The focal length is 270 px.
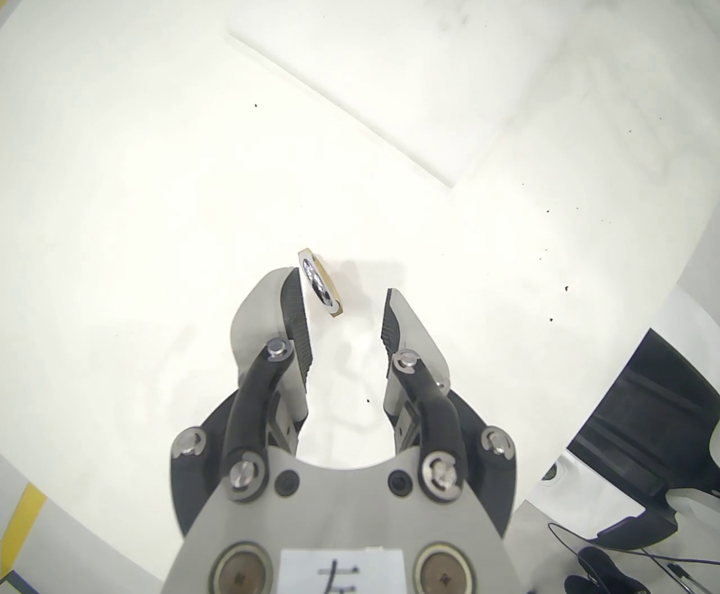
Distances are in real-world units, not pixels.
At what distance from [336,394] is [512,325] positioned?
142 millimetres

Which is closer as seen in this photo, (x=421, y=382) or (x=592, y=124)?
(x=421, y=382)

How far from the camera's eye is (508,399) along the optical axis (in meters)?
0.205

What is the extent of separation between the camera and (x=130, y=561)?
0.688 ft

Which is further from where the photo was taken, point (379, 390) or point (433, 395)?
point (379, 390)

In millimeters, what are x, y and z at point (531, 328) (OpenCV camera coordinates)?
(139, 24, 202)

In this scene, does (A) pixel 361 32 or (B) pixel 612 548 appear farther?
(B) pixel 612 548

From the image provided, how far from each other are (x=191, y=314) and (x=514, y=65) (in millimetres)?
301

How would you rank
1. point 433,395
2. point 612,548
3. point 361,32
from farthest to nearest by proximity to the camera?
point 612,548 > point 361,32 > point 433,395

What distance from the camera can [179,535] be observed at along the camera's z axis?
204 millimetres

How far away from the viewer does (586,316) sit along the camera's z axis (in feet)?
0.665

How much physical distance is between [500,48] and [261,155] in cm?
19.4

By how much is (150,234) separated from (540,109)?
30.2 centimetres

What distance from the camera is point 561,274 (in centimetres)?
20.0

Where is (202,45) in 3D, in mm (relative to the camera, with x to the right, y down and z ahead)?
(-107, -182, 180)

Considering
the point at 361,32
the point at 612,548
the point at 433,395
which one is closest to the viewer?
the point at 433,395

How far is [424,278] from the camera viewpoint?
0.196 meters

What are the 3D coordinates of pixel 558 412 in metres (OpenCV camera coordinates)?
(0.168, 0.092, 0.207)

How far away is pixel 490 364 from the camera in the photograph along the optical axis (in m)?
0.202

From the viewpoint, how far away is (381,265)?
0.194m

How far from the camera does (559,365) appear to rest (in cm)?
20.5

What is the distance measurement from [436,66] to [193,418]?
0.314 m

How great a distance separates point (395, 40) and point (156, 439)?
1.127 ft
